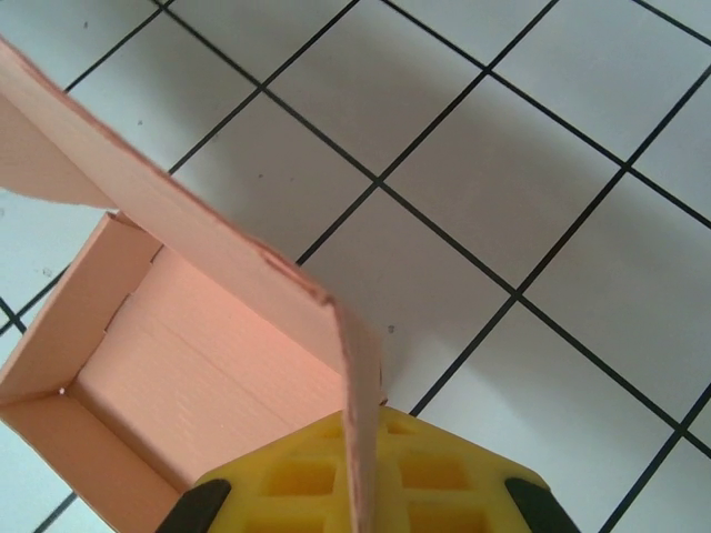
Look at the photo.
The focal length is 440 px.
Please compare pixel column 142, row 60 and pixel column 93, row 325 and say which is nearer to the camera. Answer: pixel column 93, row 325
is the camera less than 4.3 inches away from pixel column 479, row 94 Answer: no
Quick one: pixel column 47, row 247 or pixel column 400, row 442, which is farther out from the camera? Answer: pixel column 47, row 247
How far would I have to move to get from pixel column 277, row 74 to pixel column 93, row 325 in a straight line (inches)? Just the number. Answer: 7.3
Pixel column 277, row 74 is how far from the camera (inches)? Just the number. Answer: 11.0
